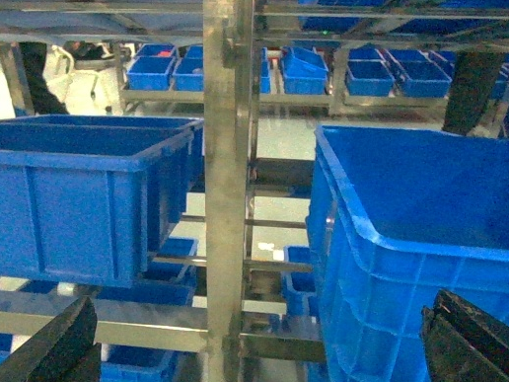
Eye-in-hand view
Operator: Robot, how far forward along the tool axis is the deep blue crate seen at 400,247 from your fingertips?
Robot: Around 15.4 cm forward.
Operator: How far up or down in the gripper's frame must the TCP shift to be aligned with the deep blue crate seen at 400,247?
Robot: It's 8.7 cm down.
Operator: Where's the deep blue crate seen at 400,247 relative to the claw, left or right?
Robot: Confirmed: right.
